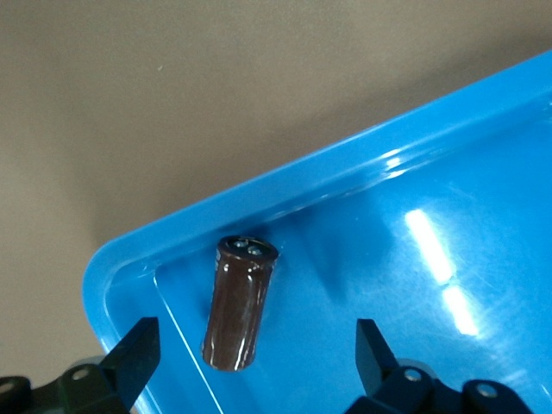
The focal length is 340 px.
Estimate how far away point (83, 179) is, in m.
0.183
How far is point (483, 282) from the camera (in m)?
0.158
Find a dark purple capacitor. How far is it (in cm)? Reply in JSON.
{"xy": [246, 259], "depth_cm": 14.7}
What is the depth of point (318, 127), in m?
0.158
